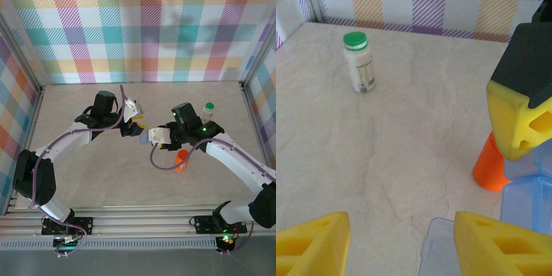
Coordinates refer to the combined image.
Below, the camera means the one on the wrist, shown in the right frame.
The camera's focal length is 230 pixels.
Depth of the point at x=496, y=27 minus depth of the whitish bottle at x=359, y=61? (in cm) No need to be exact.

Depth difference is 22 centimetres.

Camera distance of the orange bottle at x=489, y=169? (in cm) No need to be exact.

Looks like 30 centimetres.

Distance of the point at x=519, y=68 from the lens? (in cm) No need to be exact.

10 centimetres.

Distance from camera: which is greater, the point at x=507, y=248 or the point at x=333, y=198?

The point at x=333, y=198 is the more distant one.

Which is farther away in this picture, the point at x=404, y=45 or the point at x=491, y=207?

The point at x=404, y=45, I'd say.

What's the distance from my viewpoint to the point at x=430, y=215? (in cm) No need to be exact.

I'd say 31 centimetres.

Estimate the true distance between the whitish bottle at x=359, y=61 and the point at x=430, y=215. (in cm) No need to be exact.

Just about 28 centimetres.

